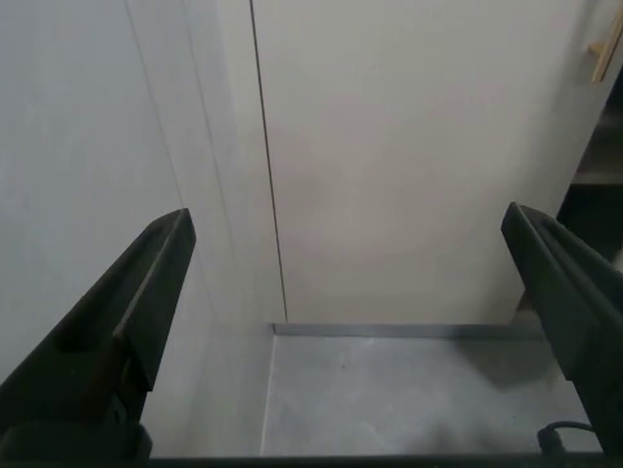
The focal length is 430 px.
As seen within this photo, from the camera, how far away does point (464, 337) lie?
851 millimetres

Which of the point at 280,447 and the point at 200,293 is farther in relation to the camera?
the point at 280,447

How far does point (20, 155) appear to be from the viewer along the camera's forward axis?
0.16 meters

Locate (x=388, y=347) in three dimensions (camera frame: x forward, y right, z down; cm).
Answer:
(83.3, 15.3, 22.4)

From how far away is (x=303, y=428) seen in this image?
2.371 ft

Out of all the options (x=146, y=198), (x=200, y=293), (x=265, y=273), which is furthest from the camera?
(x=265, y=273)

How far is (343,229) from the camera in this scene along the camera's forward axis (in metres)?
0.61

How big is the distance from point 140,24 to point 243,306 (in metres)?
0.38

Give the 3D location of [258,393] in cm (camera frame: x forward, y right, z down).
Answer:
(68.2, -8.5, 25.7)

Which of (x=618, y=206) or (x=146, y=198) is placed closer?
(x=146, y=198)

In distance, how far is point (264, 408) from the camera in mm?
724

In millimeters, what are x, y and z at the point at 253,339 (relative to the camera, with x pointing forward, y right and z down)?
(632, -86, 157)

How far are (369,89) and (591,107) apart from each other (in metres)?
0.26

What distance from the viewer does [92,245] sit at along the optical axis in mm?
207

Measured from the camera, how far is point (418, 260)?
0.65 metres

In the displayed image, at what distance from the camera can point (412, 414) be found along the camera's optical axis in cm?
73.9

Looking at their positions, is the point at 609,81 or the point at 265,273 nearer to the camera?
the point at 609,81

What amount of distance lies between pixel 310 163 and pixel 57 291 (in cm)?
38.9

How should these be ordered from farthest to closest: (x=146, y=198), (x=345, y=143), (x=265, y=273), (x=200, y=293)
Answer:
1. (x=265, y=273)
2. (x=345, y=143)
3. (x=200, y=293)
4. (x=146, y=198)

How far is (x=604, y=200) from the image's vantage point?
1.843ft

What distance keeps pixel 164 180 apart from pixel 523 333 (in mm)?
777

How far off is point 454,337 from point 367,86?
58.2 cm

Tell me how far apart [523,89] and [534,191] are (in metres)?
0.15
